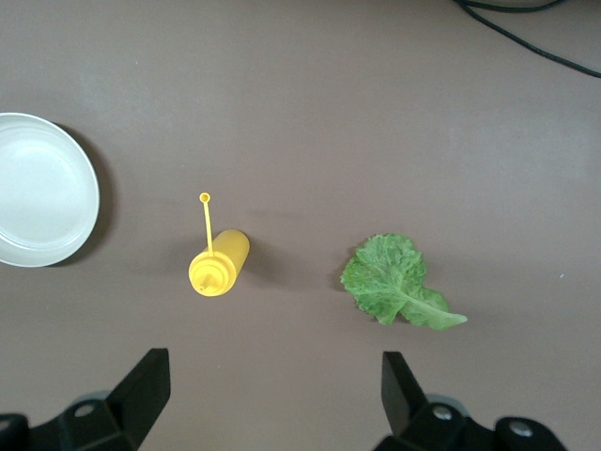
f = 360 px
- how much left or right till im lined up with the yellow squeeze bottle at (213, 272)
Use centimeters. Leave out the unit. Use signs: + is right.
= -7.3
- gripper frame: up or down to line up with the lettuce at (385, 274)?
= down
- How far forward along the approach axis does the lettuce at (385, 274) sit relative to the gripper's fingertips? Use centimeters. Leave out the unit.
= 32.0
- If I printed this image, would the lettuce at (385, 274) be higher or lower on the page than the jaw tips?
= higher
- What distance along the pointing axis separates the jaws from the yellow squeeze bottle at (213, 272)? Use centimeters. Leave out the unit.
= 18.8
